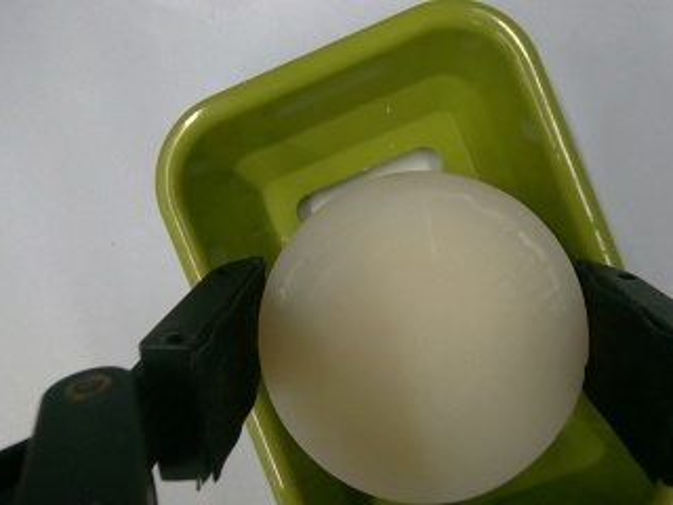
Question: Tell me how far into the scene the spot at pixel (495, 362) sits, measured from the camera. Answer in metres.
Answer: About 0.074 m.

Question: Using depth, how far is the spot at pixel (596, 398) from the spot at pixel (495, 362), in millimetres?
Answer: About 25 mm.

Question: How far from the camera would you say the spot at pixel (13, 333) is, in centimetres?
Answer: About 15.8 cm.

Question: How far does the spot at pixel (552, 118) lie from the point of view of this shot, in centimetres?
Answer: About 9.5 cm.

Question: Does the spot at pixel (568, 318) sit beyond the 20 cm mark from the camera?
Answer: No.

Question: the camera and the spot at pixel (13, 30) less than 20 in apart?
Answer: Yes.

